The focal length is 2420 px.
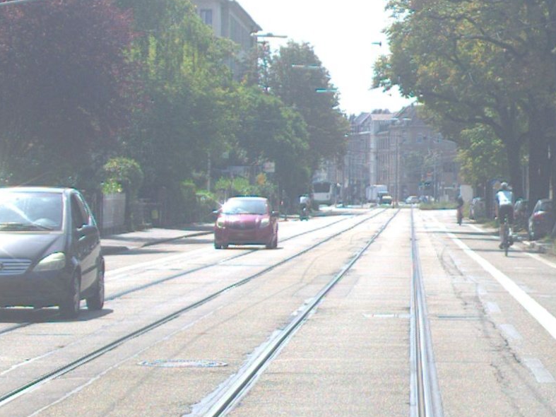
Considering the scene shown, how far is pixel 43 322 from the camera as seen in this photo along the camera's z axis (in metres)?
27.1

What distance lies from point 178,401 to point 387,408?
1539mm

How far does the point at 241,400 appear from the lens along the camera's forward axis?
58.4 feet

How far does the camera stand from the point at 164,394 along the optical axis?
18.1m

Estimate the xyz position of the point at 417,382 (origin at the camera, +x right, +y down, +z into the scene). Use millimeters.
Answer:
(1111, 1386, 19342)

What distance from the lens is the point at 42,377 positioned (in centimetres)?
1957

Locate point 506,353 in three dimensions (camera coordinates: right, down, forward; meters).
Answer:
(2.19, 1.37, 23.11)

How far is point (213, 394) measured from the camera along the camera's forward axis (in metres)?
18.3

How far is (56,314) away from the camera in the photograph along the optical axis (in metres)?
29.2

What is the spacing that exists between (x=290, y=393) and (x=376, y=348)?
4.95m

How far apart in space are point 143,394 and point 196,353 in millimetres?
4183

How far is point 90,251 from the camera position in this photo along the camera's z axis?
97.2 ft

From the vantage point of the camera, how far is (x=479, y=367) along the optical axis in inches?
828

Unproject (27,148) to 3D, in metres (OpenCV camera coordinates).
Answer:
(-7.49, -1.79, 73.09)

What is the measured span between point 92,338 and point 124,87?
1814 inches

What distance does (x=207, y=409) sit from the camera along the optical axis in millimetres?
17090
